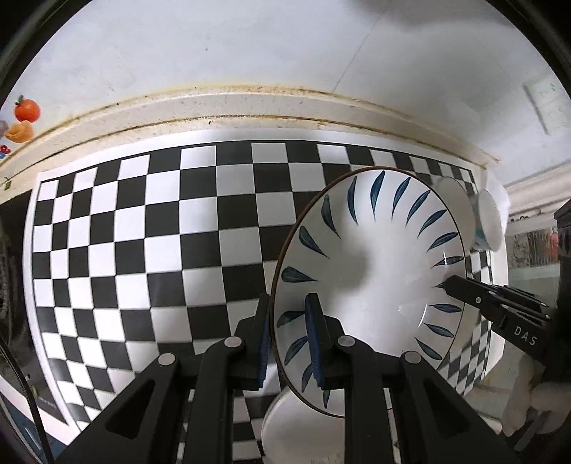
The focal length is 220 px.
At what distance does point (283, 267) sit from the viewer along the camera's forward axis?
0.11m

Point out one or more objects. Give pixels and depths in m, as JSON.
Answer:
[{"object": "black-and-white checkered mat", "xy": [161, 250], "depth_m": 0.213}]

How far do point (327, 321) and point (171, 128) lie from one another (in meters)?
0.29

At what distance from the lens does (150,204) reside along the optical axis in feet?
0.71

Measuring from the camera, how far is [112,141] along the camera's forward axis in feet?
0.69

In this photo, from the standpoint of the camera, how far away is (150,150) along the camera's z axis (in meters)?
0.22

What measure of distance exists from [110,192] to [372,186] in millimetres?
291

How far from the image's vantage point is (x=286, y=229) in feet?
0.81

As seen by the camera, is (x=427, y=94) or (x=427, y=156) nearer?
(x=427, y=94)

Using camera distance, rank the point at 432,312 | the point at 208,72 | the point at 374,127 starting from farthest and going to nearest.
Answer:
the point at 374,127, the point at 208,72, the point at 432,312

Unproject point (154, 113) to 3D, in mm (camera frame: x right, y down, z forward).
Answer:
(-175, -166, 212)

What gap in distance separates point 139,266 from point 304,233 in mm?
196

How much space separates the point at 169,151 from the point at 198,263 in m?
0.15

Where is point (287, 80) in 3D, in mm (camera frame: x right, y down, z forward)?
(0, -198, 219)

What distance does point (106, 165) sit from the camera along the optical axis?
20.6cm

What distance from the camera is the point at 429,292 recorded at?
16.3 cm

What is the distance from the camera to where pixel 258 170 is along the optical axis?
251 millimetres

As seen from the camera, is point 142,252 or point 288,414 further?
point 142,252
